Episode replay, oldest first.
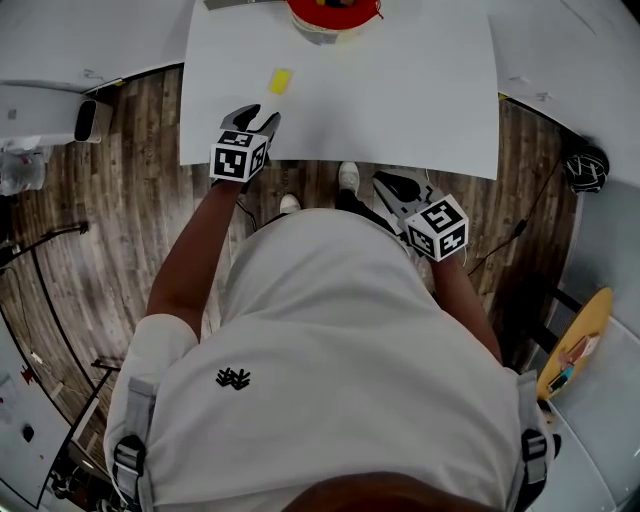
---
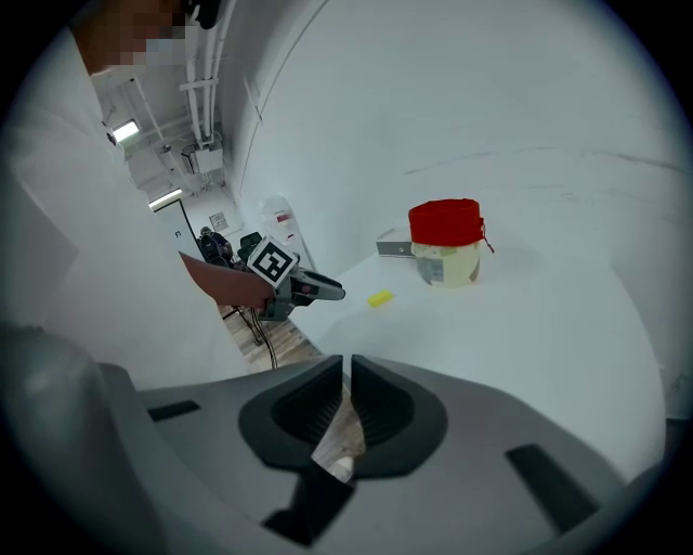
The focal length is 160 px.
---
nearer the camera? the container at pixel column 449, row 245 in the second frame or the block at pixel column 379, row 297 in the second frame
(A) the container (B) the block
A
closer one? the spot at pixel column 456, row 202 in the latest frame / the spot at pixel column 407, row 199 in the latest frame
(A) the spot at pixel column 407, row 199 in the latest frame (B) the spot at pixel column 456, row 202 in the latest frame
B
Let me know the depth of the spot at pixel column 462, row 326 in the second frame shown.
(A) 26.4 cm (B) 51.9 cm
A
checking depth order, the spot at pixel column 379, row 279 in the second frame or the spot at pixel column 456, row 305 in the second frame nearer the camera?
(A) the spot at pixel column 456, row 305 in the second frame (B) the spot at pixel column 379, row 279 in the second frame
A
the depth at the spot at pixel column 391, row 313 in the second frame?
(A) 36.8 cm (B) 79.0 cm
A
